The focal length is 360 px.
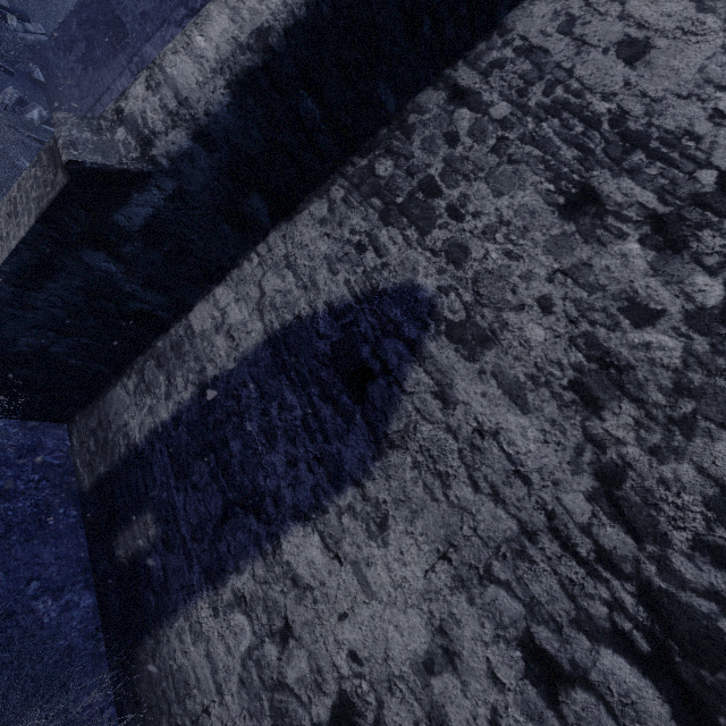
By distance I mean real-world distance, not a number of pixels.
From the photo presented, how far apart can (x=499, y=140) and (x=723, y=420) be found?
6.44ft

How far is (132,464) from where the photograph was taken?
2990mm

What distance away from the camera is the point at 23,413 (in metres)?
3.15

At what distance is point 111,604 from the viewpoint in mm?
2713

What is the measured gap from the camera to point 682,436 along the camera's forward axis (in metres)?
1.60

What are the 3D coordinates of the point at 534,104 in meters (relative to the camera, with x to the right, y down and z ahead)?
(1.08, -1.63, 2.29)

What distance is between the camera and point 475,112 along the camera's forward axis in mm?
2451

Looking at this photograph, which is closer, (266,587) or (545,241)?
(545,241)

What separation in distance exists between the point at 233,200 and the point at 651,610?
10.8ft

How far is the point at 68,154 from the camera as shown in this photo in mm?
2021

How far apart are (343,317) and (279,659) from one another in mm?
2092

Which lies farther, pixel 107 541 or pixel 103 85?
pixel 103 85

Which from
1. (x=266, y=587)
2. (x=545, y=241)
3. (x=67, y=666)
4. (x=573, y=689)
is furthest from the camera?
(x=67, y=666)

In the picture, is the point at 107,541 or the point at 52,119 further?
the point at 107,541

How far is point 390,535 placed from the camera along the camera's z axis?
6.58 ft

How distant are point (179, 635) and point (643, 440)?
2.98 metres

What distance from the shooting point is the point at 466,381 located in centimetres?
204

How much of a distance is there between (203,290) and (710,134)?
3.43 meters

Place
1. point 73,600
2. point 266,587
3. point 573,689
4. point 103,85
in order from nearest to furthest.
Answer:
point 573,689 → point 266,587 → point 73,600 → point 103,85

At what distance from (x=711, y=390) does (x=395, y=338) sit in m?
1.52

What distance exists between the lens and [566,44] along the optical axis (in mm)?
2297

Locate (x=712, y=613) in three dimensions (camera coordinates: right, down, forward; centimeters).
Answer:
(138, 99, 143)

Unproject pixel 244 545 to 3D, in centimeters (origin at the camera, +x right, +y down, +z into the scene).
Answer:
(-77, 119, 237)
